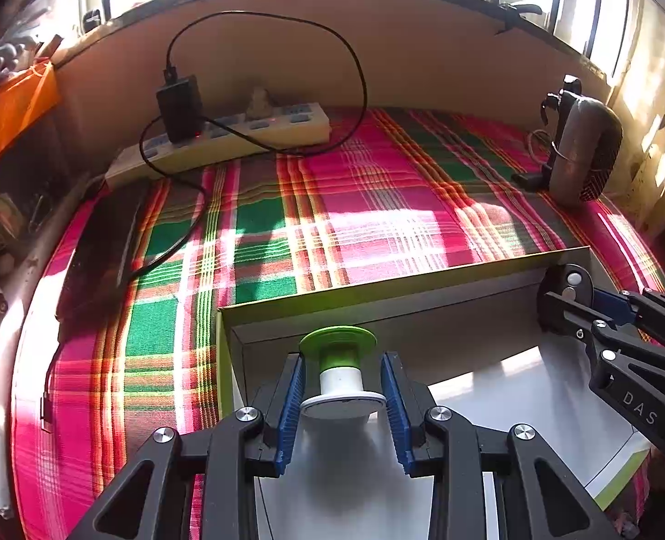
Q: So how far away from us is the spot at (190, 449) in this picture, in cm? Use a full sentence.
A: The scene depth at the spot at (190, 449) is 6.3 centimeters.
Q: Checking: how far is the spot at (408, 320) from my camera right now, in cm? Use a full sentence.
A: The spot at (408, 320) is at a depth of 14.6 centimeters.
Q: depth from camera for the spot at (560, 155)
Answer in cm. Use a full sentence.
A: From the lens, the spot at (560, 155) is about 20.1 centimeters away.
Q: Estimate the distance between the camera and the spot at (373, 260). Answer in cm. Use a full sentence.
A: The distance between the lens and the spot at (373, 260) is 17.4 centimeters.
